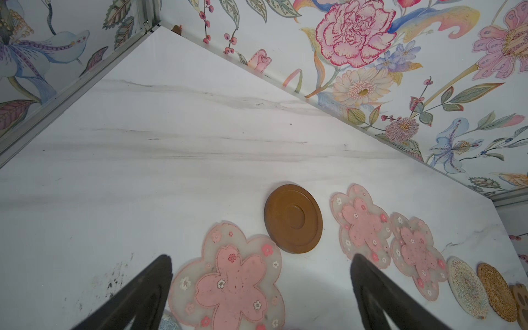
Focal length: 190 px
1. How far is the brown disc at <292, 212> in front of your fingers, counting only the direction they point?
Still 7.5 in.
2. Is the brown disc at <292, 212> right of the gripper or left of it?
That's right.
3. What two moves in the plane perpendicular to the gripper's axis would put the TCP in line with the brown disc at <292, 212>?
Move 2.3 in right and 5.2 in down.
